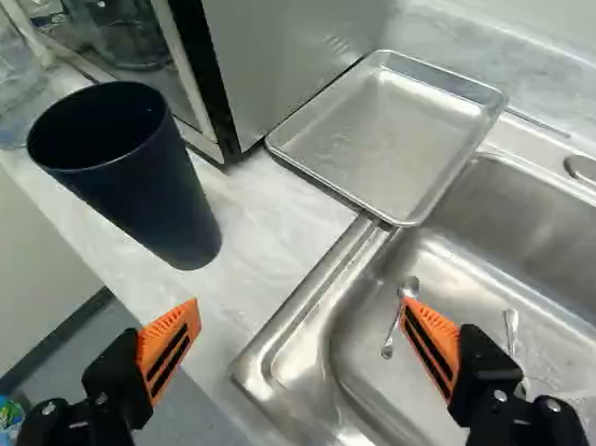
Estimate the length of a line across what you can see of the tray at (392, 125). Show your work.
Physical size ≈ 23.6 cm
Edge pixels: (327, 86), (461, 167)
Size in pixels = √((461 - 327)² + (167 - 86)²) = 157 px
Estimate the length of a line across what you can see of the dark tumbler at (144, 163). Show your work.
Physical size ≈ 8.4 cm
Edge pixels: (104, 216), (175, 124)
Size in pixels = √((175 - 104)² + (216 - 124)²) = 116 px
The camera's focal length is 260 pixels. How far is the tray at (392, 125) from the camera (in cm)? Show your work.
Distance from the camera = focal length · physical size / size in pixels = 260 · 23.6 / 157 = 39.1 cm
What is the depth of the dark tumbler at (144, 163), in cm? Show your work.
Distance from the camera = focal length · physical size / size in pixels = 260 · 8.4 / 116 = 18.8 cm
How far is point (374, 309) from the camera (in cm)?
48.0
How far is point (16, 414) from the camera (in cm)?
91.7
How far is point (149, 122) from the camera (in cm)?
20.6
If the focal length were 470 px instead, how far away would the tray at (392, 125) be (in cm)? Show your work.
Distance from the camera = focal length · physical size / size in pixels = 470 · 23.6 / 157 = 70.6 cm
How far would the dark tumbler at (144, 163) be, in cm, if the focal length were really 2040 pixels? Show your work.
Distance from the camera = focal length · physical size / size in pixels = 2040 · 8.4 / 116 = 147.7 cm
